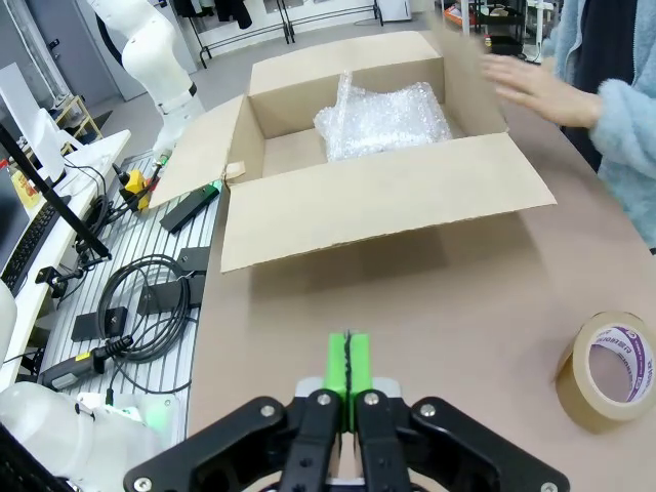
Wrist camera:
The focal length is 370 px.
<question>Checking: how far is the brown tape roll seen at column 610, row 369 from my camera right now, in m? Round it. Just the number.</question>
<answer>0.29</answer>
<question>Which one's further back, pixel column 463, row 296 or pixel column 580, row 332?</question>
<answer>pixel column 463, row 296</answer>
<question>Camera distance of pixel column 57, row 454, in m? Round it. Just the number.</question>
<answer>0.29</answer>
<question>What is the true 3D distance from pixel column 549, row 294 to the brown tape roll seen at column 610, row 369, in m? Round it. Just the number.</question>
<answer>0.11</answer>
<question>Can you tell how far pixel column 285, row 424 is from the camera, in m? Round it. Just the number.</question>
<answer>0.09</answer>
<question>In this image, which is closer: pixel column 549, row 294 or pixel column 128, row 150?</question>
<answer>pixel column 549, row 294</answer>
<question>Checking: how far is pixel column 417, row 345 from my camera right now, in m? Round it. Just the number.</question>
<answer>0.36</answer>
